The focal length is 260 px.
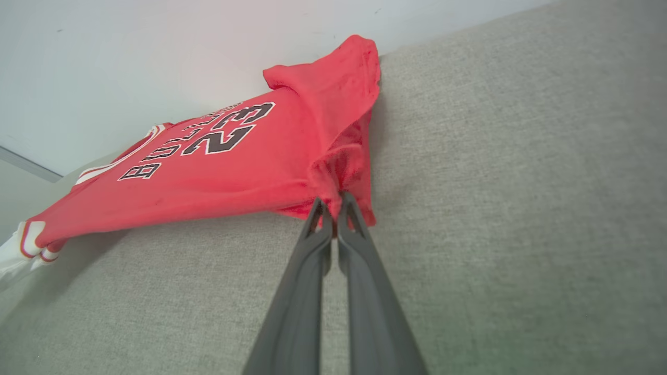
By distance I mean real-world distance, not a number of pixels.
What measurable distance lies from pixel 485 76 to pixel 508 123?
5.0 cm

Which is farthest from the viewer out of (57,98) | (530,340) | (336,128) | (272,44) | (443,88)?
(57,98)

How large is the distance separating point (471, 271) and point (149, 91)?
593 mm

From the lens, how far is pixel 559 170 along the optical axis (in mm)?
123

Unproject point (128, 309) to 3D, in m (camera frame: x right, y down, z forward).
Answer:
(-0.148, 0.091, 0.178)

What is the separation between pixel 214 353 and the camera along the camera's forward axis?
13.7 centimetres

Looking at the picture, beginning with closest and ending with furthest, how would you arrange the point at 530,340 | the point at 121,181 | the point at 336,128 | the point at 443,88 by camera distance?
the point at 530,340
the point at 336,128
the point at 443,88
the point at 121,181

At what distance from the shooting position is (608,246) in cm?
9.9

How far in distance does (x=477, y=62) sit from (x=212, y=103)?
0.464 m

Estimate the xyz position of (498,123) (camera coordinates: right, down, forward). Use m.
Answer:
(0.100, -0.037, 0.150)

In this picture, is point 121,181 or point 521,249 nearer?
point 521,249

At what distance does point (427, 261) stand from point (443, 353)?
3.8 cm

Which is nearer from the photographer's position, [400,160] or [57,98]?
[400,160]

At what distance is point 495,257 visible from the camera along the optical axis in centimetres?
11.3

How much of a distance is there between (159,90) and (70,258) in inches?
13.63

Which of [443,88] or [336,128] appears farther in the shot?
[443,88]

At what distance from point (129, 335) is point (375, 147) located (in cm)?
21.1

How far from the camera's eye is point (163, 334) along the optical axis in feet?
0.512

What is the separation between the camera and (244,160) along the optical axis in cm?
17.7

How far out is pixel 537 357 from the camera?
0.090 metres

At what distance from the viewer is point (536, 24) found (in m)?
0.191

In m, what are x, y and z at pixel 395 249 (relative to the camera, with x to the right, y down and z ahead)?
(0.033, 0.033, 0.132)

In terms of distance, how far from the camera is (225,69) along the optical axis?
1.417 feet
